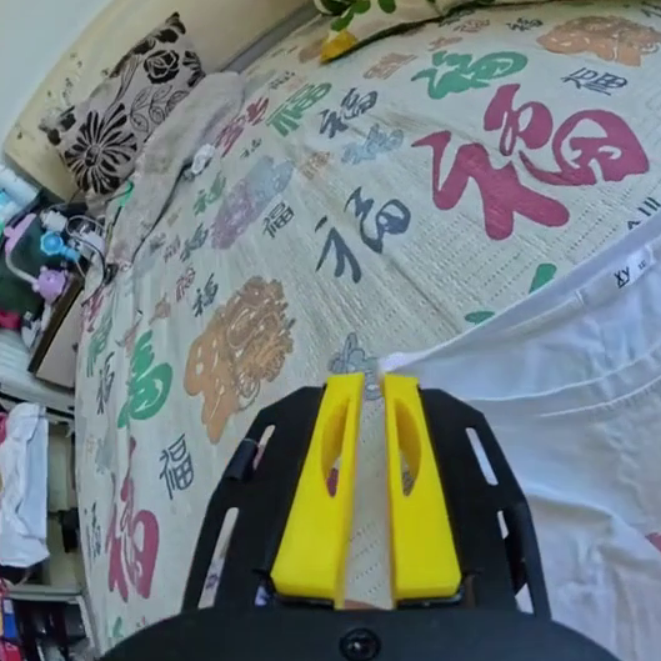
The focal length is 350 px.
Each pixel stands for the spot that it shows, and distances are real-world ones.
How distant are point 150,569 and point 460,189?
535 millimetres

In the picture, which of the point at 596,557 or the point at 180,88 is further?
the point at 180,88

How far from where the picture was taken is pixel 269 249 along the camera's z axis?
17.29 inches

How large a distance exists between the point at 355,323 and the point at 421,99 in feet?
1.078

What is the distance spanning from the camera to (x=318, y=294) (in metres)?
0.350

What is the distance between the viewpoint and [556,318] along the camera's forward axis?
20.3cm

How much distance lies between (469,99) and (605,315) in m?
0.318

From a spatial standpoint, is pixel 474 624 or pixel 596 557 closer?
pixel 474 624

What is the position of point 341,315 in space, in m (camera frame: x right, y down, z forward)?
(0.010, -0.014, 0.320)

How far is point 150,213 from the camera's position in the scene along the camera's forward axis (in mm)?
815

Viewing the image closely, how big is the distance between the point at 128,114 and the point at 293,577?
4.340 ft

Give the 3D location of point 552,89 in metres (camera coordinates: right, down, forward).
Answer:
(0.237, -0.281, 0.294)

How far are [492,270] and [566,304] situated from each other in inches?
2.56

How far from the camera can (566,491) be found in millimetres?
161

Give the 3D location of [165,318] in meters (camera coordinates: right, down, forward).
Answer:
(-0.274, -0.025, 0.554)

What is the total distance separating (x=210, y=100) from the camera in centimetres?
83.0

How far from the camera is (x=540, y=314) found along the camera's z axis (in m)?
0.210

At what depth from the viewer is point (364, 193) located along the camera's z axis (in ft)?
1.231

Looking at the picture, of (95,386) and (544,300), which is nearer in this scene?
(544,300)

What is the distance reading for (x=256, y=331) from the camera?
0.386 m

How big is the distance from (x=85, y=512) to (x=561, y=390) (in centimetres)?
76.6

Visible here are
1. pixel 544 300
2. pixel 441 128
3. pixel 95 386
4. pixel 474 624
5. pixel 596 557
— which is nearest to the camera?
pixel 474 624

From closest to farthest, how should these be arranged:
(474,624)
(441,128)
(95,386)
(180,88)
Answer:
1. (474,624)
2. (441,128)
3. (95,386)
4. (180,88)
